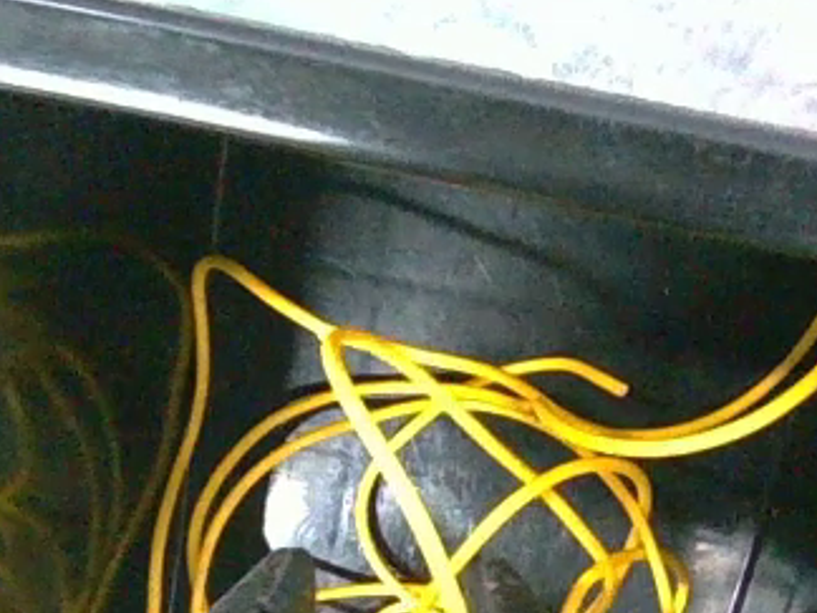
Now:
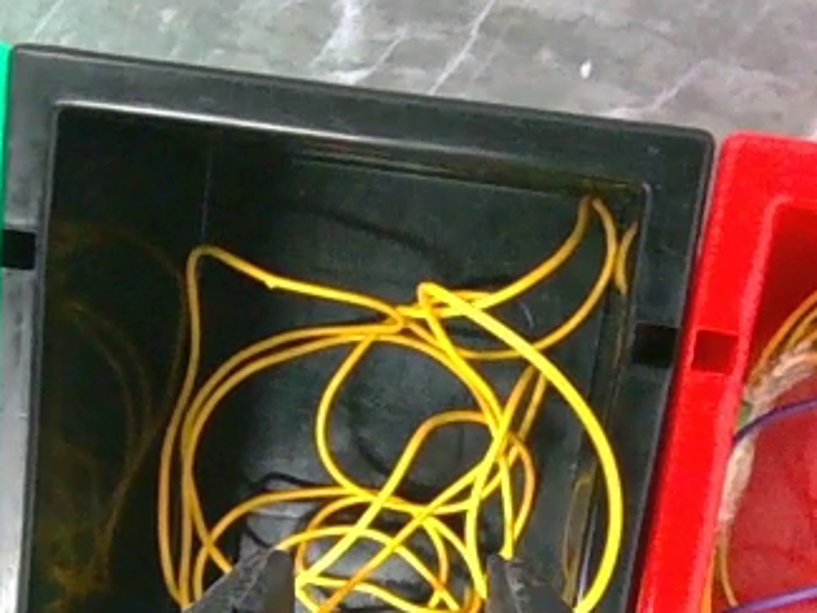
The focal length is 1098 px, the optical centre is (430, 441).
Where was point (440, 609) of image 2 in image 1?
out of view
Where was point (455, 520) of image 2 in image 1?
out of view
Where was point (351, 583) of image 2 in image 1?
out of view
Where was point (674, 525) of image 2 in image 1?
out of view
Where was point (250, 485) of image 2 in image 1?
hidden
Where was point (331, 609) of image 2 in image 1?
out of view
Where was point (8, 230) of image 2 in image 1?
out of view
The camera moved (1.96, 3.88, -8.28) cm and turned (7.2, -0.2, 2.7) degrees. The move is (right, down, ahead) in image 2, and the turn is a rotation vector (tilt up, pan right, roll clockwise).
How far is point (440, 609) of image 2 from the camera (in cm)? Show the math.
Same point in image 1: out of view, so can't triangulate
Depth by eye ≈ 25.9 cm
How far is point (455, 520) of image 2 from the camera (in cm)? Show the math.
Same point in image 1: out of view, so can't triangulate
Depth by eye ≈ 25.8 cm
